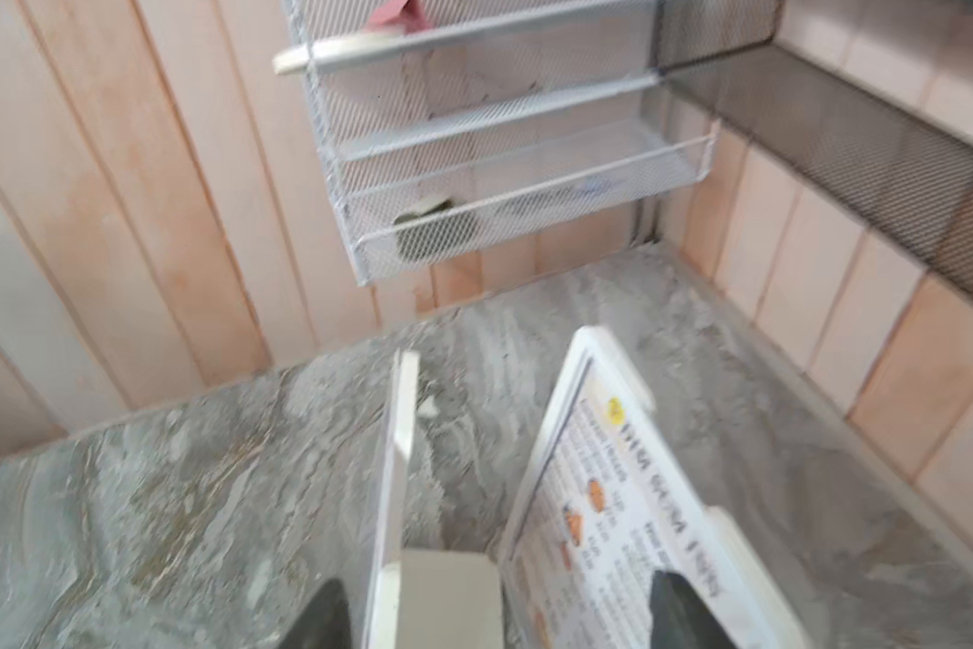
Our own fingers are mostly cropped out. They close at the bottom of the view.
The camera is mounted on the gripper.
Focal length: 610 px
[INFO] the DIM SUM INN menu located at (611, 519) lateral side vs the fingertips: right
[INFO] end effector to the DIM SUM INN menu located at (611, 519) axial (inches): 6.4
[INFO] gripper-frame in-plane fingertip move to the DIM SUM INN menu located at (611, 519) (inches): right 2.0; down 6.3
